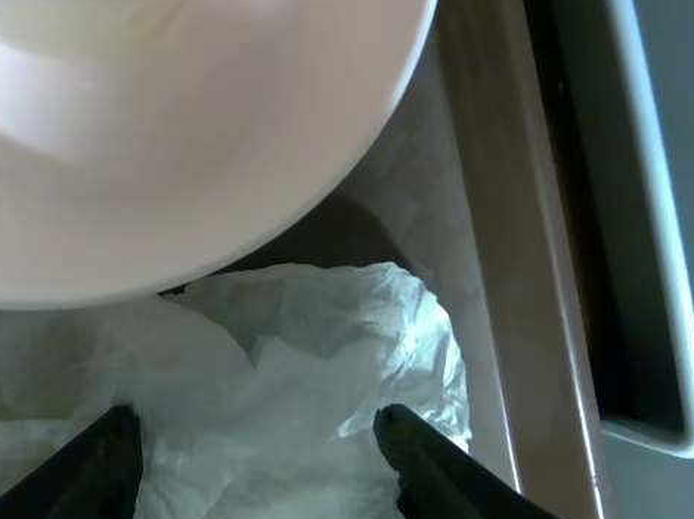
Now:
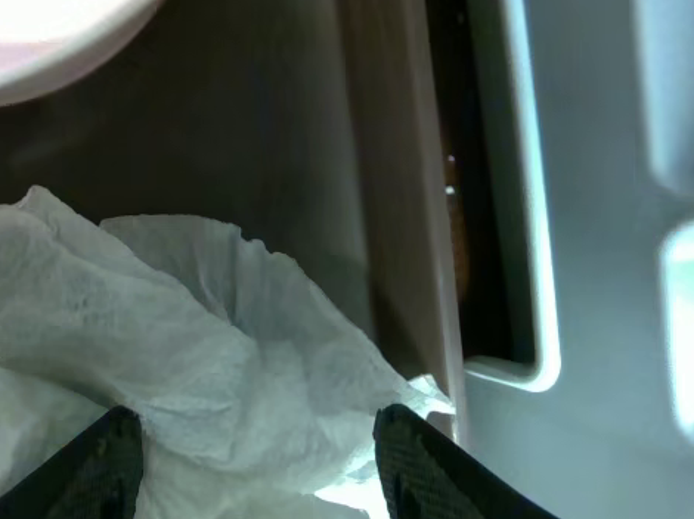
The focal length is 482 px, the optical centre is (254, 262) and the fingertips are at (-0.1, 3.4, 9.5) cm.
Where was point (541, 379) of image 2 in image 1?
[691, 449]
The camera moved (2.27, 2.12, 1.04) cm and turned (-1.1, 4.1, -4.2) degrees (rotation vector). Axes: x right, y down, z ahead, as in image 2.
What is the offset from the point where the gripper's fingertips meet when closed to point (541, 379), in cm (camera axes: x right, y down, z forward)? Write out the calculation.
Match in image 1: (691, 449)
Lens distortion: small
With the camera's turn undone = (691, 449) rotated by (1.1, -4.1, 4.2) degrees = (616, 456)
Parallax in y = 456 − 379 = 77 px
Pixels from centre = 456 − 262 = 194 px
Depth = (focal length × move down − pixels from centre × move ahead) / parallax = (482 × 2.12 − 194 × 1.04) / 77 = (1021.84 − 201.76) / 77 = 820.08 / 77 = 10.7 cm
Right of the camera = (x − centre x) × depth / focal length = (541 − 254) × 10.7 / 482 = 6.4 cm
Down from the camera = (y − centre y) × depth / focal length = (379 − 262) × 10.7 / 482 = 2.6 cm
From the fingertips = (right, down, depth) − fingertips = (6.4, 2.6, 10.7) − (-0.1, 3.4, 9.5) = (6.5, -0.8, 1.2) cm
Would the fingertips close on that exact spot? no
